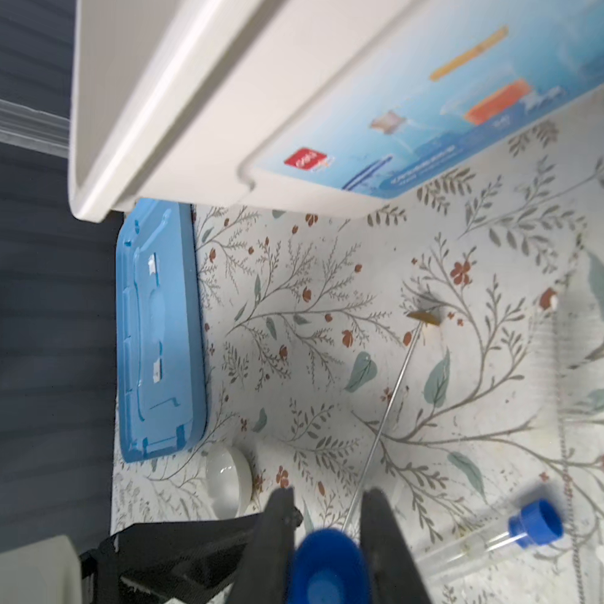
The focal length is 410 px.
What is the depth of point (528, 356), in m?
0.20
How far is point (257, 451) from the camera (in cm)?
36.5
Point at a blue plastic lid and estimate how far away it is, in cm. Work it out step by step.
Position in the image: (329, 571)
Edges: (290, 584), (369, 593)
Span in pixels = sqrt((369 - 290)^2 + (593 - 584)^2) = 80 px
True span: about 1.3 cm
Distance from the camera = focal length * true span / span in pixels = 410 * 1.3 / 80 = 6.7 cm
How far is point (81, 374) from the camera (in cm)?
69.0
